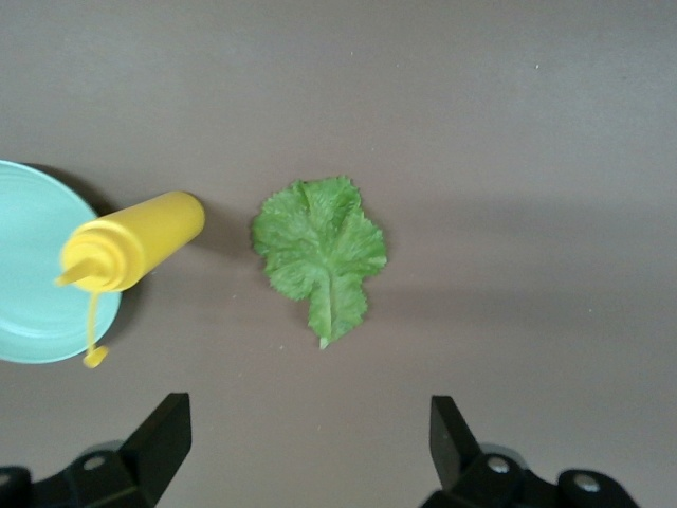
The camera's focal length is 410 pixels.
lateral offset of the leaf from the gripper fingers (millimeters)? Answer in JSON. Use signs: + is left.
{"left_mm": 13}
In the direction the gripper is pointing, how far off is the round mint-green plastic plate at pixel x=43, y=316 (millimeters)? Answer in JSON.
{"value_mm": 247}
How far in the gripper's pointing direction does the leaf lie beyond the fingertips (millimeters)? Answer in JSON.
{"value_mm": 224}
